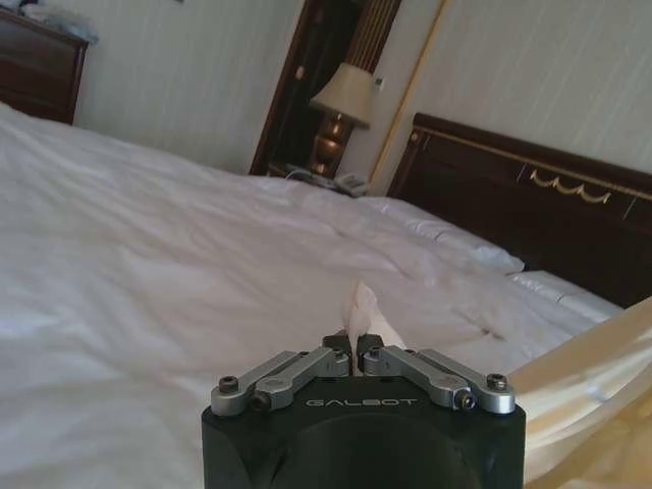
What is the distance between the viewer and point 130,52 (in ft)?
9.618

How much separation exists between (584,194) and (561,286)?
507 mm

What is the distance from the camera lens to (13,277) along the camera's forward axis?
1.471 ft

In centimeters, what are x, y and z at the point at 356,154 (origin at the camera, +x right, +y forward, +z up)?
(20.0, 287.0, 68.6)

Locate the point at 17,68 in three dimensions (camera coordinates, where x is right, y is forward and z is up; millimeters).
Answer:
(-1740, 2231, 1019)

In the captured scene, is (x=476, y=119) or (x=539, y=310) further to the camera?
(x=476, y=119)

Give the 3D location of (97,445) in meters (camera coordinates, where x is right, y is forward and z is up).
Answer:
(-0.179, 0.309, -0.152)

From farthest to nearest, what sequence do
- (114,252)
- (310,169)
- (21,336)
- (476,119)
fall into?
(310,169) > (476,119) > (114,252) > (21,336)

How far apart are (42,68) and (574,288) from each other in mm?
2974

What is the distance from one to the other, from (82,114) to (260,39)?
5.132 feet

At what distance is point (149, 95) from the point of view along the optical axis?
10.259ft

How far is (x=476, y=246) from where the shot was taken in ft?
5.805

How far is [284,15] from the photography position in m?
3.468

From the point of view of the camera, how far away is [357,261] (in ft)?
3.405

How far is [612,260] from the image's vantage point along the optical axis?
1.653m

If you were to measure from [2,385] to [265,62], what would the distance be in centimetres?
369.5

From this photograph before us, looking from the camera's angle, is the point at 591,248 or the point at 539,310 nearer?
the point at 539,310

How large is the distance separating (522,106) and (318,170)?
4.243ft

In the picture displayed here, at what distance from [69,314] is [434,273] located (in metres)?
0.888

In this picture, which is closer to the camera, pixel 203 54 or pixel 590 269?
pixel 590 269

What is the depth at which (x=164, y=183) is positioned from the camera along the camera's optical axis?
3.558 feet

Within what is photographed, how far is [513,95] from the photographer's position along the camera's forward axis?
2.067 meters

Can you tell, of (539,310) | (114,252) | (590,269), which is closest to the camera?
(114,252)
